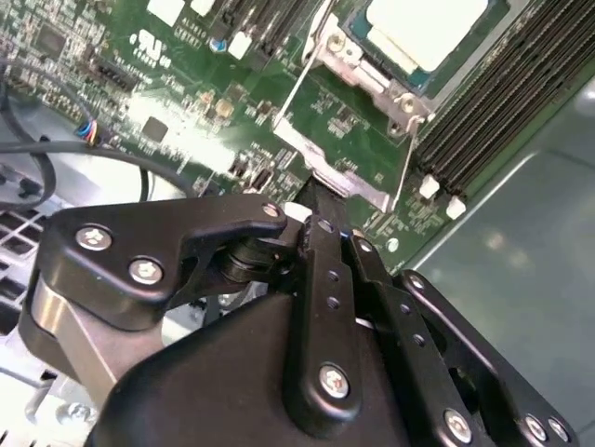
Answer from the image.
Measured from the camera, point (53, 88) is 18.2 cm away.
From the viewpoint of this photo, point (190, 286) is 9.8 cm away.
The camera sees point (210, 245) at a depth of 9.6 cm.
